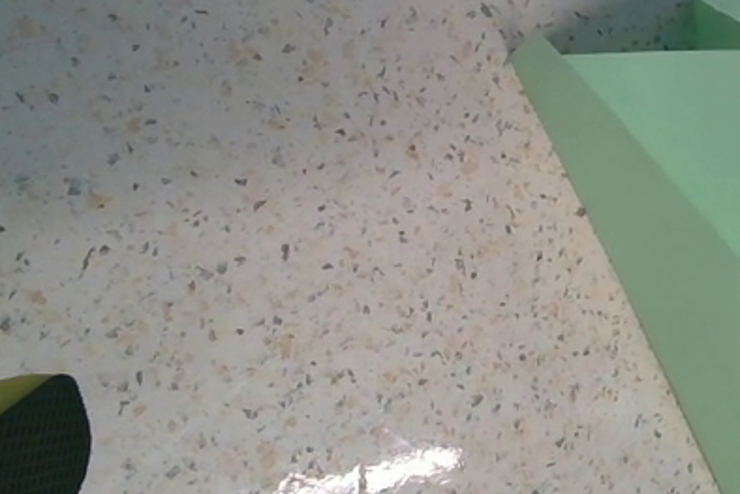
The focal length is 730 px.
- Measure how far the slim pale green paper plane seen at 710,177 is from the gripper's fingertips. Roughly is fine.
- roughly 0.15 m
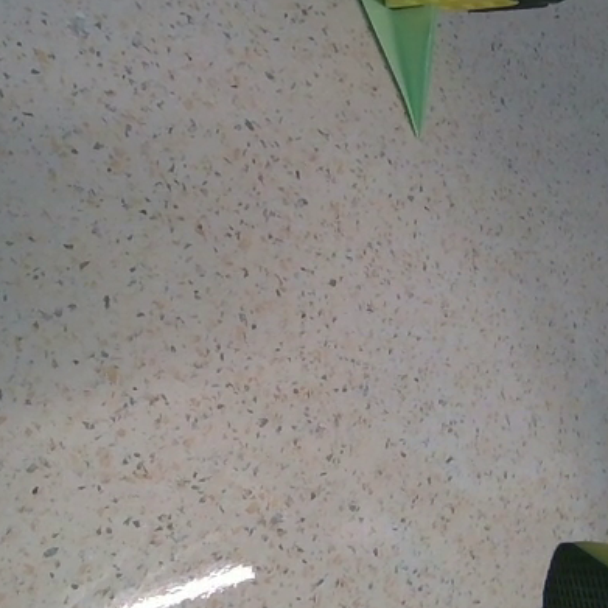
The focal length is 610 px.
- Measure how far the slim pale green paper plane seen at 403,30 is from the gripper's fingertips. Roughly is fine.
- roughly 0.29 m
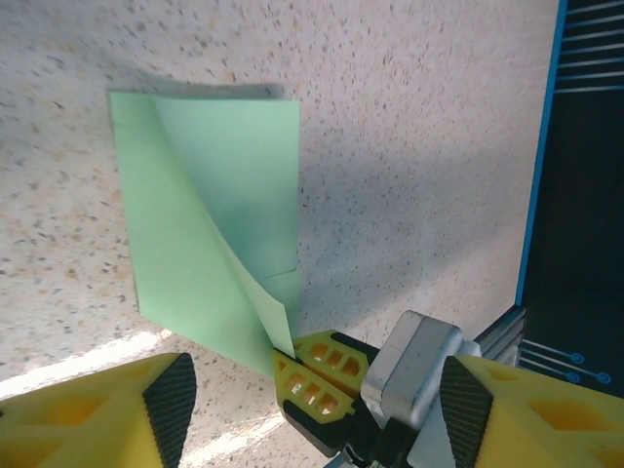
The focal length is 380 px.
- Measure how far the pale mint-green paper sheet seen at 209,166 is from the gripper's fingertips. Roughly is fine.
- roughly 0.13 m
